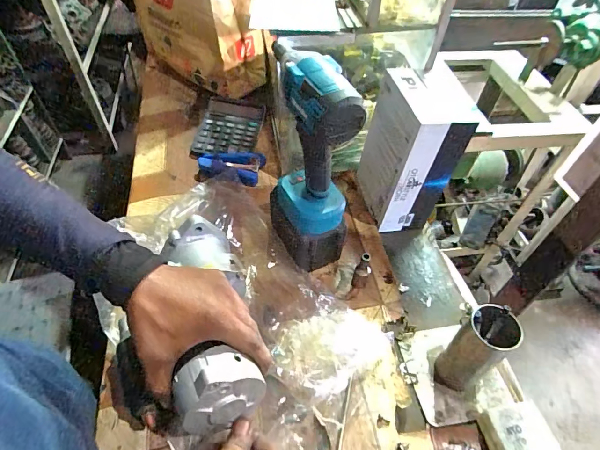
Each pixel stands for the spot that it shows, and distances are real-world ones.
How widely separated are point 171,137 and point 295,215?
40.5 cm

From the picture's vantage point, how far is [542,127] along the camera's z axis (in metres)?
0.975

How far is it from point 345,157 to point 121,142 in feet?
6.207

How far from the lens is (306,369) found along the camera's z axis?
45.6 cm

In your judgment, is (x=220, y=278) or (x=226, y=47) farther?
(x=226, y=47)

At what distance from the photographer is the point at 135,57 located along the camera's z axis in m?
2.394

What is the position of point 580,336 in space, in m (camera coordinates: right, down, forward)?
(1.113, 0.443, 1.482)

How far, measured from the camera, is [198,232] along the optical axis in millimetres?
461

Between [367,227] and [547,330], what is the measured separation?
1272mm

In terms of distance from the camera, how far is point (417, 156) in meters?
0.500

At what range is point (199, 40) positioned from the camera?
0.788m

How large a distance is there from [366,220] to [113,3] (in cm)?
248.6

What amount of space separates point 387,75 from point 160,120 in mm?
517

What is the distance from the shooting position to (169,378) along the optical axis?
34.2 centimetres

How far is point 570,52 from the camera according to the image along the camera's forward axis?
97.4cm

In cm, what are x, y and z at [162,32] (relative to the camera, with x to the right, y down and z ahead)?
(-31.7, -44.3, 86.1)

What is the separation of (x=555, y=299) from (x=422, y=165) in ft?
4.679

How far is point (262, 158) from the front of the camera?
71.1cm

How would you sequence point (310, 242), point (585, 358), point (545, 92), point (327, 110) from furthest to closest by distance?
point (585, 358)
point (545, 92)
point (310, 242)
point (327, 110)

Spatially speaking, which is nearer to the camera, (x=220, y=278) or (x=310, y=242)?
(x=220, y=278)

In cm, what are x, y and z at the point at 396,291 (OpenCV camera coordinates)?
(14.1, 9.7, 54.9)

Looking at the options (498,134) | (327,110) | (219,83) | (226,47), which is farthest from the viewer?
(498,134)

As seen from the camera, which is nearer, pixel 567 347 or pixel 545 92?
pixel 545 92
